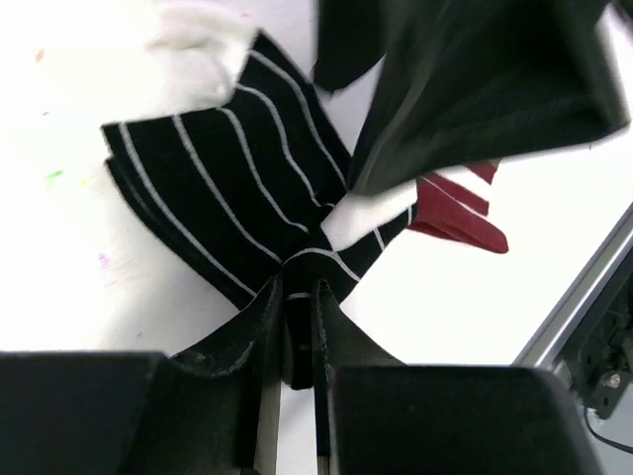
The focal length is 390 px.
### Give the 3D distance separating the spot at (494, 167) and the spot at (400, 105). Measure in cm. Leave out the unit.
15.7

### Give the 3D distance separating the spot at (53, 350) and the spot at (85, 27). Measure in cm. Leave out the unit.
10.8

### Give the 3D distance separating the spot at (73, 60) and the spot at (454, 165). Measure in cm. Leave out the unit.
12.9

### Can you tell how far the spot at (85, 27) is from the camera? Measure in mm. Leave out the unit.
128

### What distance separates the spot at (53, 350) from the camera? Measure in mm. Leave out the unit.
126

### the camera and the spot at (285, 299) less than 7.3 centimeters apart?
No.

